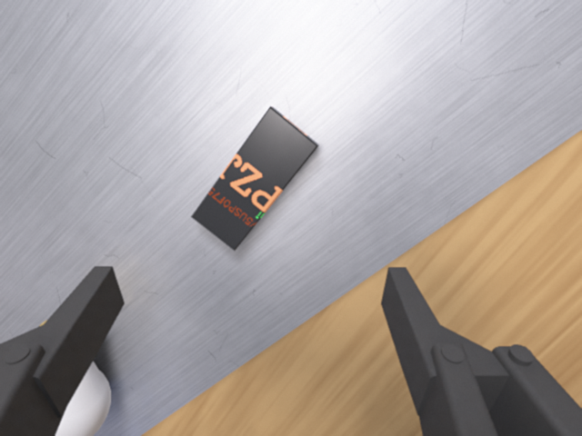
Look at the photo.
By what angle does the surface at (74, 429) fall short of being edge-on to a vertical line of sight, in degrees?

40 degrees

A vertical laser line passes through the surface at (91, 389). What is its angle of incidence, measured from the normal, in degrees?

87 degrees

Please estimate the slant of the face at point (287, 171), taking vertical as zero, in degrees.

90 degrees

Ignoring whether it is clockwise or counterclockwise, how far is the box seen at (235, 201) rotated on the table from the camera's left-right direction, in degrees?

52 degrees

